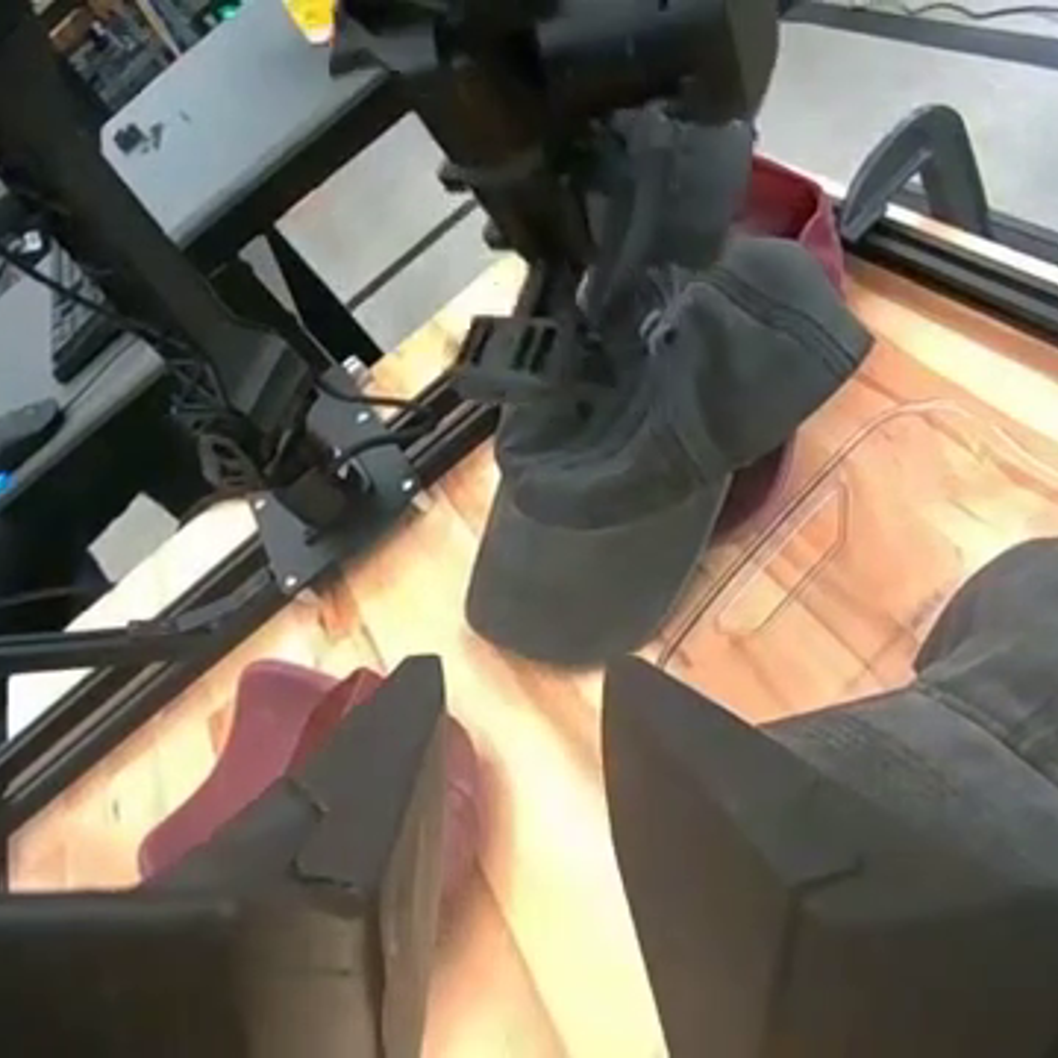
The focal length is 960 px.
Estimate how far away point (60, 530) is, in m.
1.017
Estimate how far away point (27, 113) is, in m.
0.455
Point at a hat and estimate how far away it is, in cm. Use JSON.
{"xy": [750, 342], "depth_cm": 44.6}
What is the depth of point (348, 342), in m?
1.483
